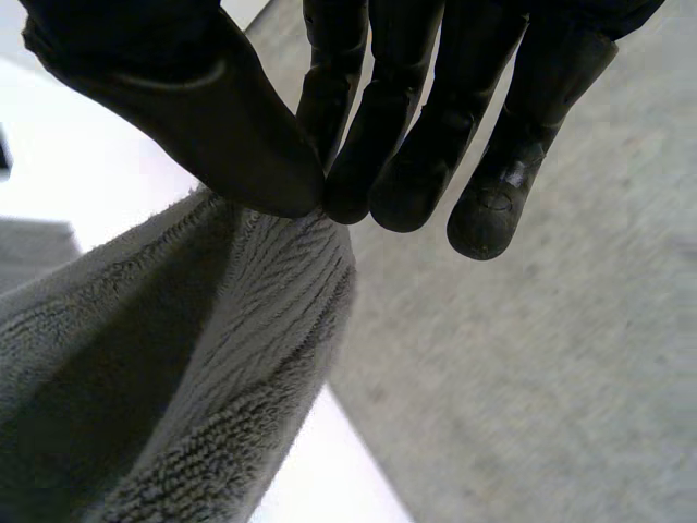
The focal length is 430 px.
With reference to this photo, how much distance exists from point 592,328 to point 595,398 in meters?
0.097

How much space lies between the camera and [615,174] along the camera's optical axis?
2.023 ft

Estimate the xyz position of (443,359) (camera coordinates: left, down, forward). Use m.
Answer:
(-0.161, 0.164, 0.697)

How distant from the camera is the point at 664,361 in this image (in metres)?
0.570

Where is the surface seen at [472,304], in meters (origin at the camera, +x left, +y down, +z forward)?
(-0.204, 0.075, 0.687)

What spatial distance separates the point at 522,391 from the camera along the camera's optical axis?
0.643 meters

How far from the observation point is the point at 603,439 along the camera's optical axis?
591 millimetres

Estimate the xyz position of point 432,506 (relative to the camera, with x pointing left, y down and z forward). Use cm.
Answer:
(-14.1, 39.7, 68.2)

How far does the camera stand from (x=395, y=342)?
73.5cm

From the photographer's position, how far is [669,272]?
578 mm

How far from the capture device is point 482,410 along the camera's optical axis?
664 millimetres

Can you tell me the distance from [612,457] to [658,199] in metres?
0.361

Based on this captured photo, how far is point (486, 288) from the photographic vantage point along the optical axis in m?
0.680

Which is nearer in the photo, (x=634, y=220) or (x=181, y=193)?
(x=634, y=220)

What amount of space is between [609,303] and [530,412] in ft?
0.639

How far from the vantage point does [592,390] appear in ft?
1.977

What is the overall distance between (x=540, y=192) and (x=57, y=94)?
85.4 centimetres

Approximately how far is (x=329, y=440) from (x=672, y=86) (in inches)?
28.32

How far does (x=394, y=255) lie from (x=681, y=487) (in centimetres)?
50.1

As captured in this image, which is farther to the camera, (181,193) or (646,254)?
(181,193)
